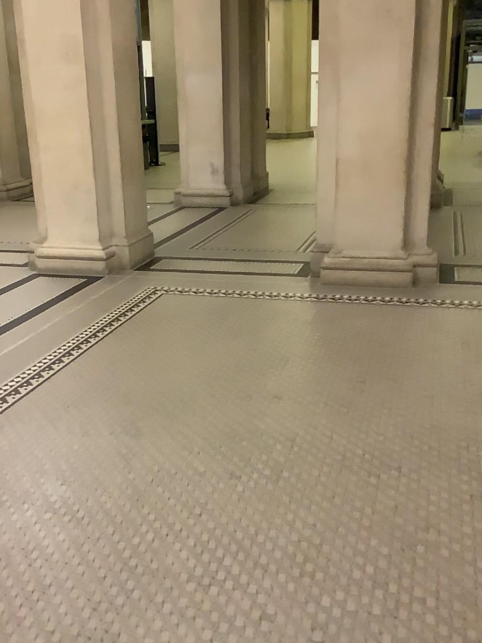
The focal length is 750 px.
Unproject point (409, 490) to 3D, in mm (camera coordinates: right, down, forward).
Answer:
(666, 669, 2976)

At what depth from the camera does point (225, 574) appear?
248 centimetres

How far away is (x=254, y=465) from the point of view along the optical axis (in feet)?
10.5

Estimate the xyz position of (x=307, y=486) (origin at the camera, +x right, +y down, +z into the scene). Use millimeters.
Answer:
(266, 666, 3013)

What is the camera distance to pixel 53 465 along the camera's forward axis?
3209mm

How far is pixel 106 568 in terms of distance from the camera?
98.9 inches

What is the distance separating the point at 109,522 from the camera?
2.78m

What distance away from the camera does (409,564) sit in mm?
2518

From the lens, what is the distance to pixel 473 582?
7.95 feet

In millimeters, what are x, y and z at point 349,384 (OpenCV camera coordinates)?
(582, 340, 4032)

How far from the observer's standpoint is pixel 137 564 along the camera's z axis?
8.31 feet

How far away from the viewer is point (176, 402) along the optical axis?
3844 millimetres
